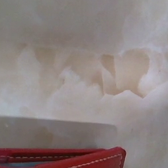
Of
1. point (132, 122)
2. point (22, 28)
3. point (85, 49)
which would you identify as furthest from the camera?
point (132, 122)

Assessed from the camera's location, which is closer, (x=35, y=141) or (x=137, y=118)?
(x=35, y=141)

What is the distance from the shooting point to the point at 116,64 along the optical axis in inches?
5.30

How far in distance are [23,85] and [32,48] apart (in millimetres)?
15

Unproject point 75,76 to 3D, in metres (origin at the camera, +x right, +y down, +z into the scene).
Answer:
(-0.004, -0.004, 0.120)

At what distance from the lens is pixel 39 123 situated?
0.114 metres

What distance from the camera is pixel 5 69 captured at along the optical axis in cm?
9.7

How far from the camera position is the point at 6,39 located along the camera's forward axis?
3.74 inches

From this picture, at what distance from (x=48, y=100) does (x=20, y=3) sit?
0.137ft

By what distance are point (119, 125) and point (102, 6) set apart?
6.7 cm

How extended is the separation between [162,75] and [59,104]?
0.078 meters

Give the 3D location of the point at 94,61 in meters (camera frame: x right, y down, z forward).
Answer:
(0.005, -0.011, 0.125)

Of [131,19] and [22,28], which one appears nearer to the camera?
[22,28]

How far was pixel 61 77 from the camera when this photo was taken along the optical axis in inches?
4.52

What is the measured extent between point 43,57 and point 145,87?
0.241ft

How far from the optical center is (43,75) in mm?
109

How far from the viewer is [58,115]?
0.119 metres

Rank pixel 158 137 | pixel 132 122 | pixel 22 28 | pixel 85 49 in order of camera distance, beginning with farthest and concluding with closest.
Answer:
pixel 158 137
pixel 132 122
pixel 85 49
pixel 22 28

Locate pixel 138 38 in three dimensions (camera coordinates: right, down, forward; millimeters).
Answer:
(30, -25, 141)

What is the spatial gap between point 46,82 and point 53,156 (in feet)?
0.110

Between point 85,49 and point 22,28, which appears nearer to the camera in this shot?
point 22,28

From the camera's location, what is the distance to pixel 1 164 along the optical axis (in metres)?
0.099

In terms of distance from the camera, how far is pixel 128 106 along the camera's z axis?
15.0cm
